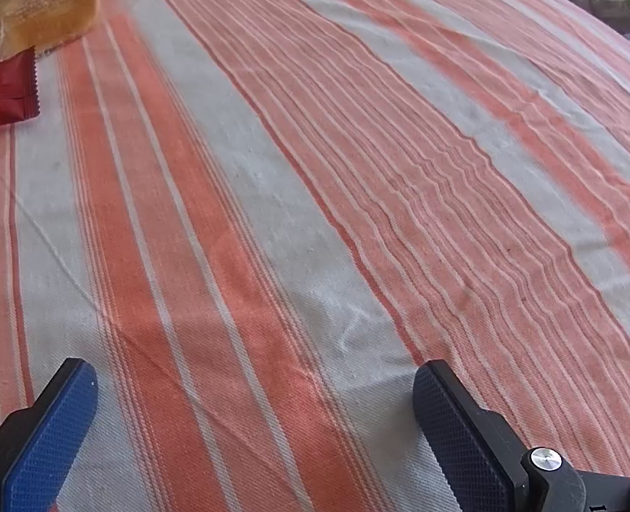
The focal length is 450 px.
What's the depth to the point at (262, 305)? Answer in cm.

13.1

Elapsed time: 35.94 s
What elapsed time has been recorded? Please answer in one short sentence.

The recorded elapsed time is 35.94 s.

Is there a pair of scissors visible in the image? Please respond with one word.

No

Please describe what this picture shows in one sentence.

The picture shows two gripper fingers with blue pads above a wrinkled striped cloth, with a red wrapper and a yellowish-brown item partly visible at the upper left.

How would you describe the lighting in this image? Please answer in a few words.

Soft, fairly even daylight

